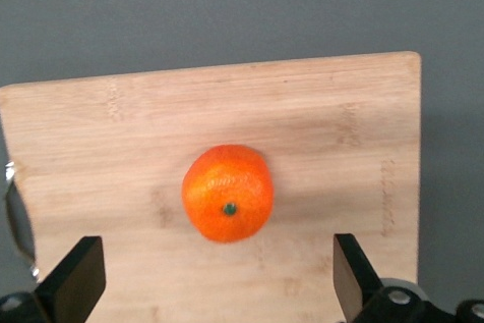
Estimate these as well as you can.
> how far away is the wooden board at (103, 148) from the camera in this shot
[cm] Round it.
32
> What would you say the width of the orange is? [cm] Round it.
6
